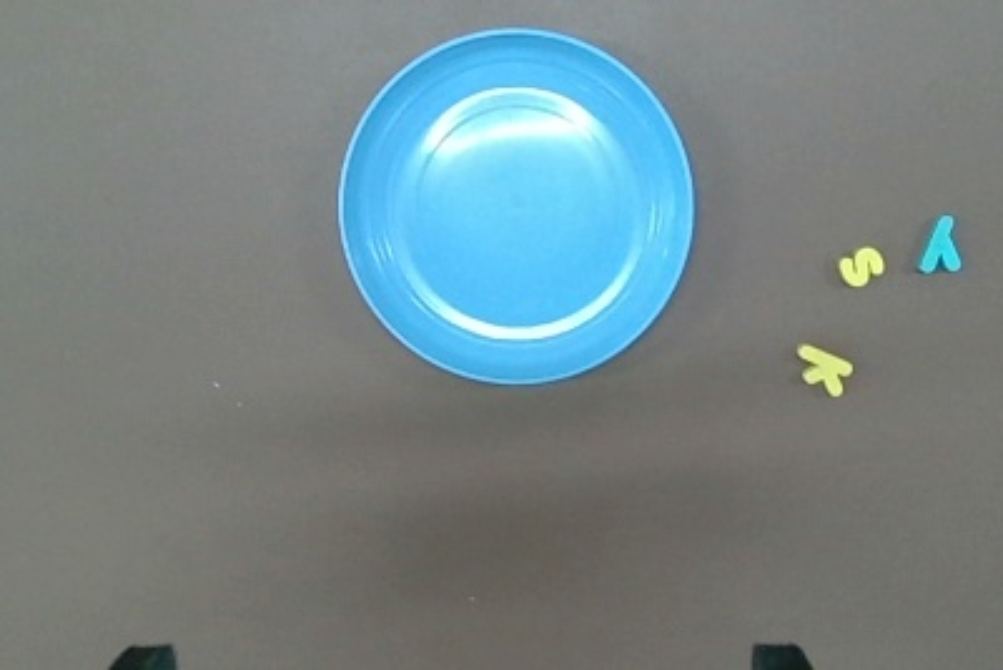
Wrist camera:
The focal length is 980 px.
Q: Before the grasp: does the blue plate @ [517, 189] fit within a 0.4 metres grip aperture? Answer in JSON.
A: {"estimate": true}
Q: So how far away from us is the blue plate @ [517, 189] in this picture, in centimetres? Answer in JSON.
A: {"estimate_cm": 55.8}
